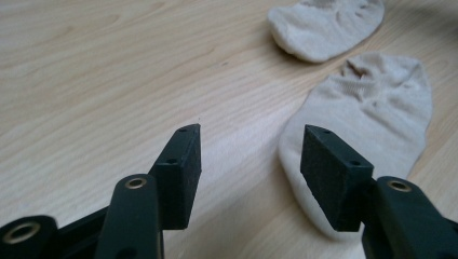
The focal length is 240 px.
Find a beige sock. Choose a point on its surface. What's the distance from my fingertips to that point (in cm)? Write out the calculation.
Where the fingertips would meet: at (249, 145), depth: about 11.4 cm
Beige sock: at (369, 104), depth: about 17.4 cm
Forward = object depth - fingertip depth = 17.4 - 11.4 = 6.0 cm
Right of the fingertips: about 9.6 cm
Down from the fingertips: about -2.7 cm
Straight-line distance = sqrt(forward^2 + right^2 + down^2) = sqrt(6.0^2 + 9.6^2 + (-2.7)^2) = 11.6 cm
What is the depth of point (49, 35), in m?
0.20
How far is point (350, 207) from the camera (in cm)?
7.2
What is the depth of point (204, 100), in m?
0.18
